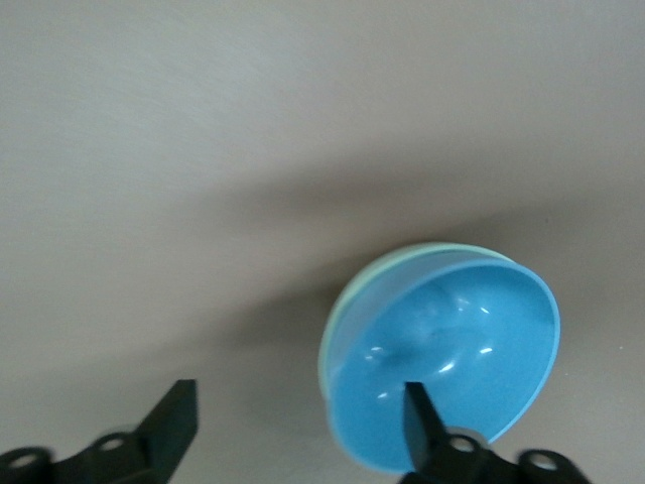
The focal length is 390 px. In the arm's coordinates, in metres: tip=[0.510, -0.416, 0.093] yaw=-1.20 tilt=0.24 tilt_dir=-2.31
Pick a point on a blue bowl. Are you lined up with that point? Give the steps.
Blue bowl: pixel (458, 349)
Where the gripper would land: (293, 296)
Error right in the picture ≈ 0.106 m
Error up in the picture ≈ -0.035 m
Picture right, in the arm's axes = (cos(yaw), sin(yaw)) = (cos(-1.20), sin(-1.20)) = (0.362, -0.932)
Picture up, in the arm's axes = (-sin(yaw), cos(yaw)) = (0.932, 0.362)
Move = error right × picture right + error up × picture up = 0.106 × (0.362, -0.932) + (-0.035) × (0.932, 0.362) = (0.006, -0.111) m
Target = tip + move = (0.510, -0.416) + (0.006, -0.111) = (0.516, -0.527) m
Length of the move = √(0.006² + (-0.111)²) = 0.111 m
Lined up (within 0.02 m)? 0.111 ≥ 0.02, so no
